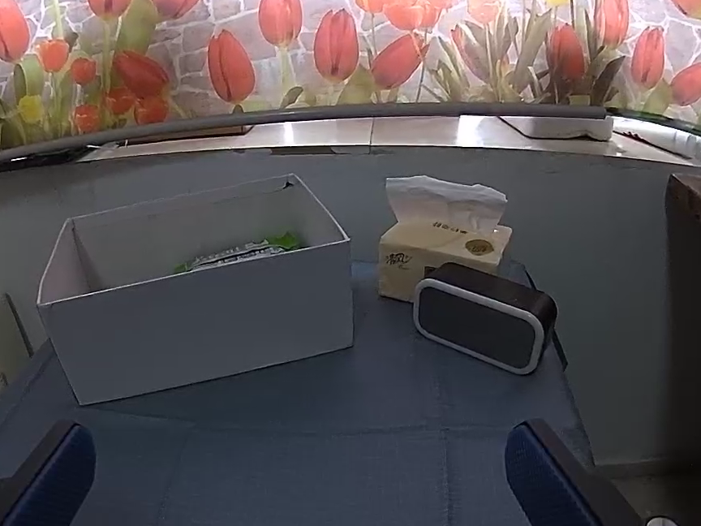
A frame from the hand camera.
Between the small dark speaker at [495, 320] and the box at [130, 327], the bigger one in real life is the box.
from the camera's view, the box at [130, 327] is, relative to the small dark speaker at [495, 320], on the left.
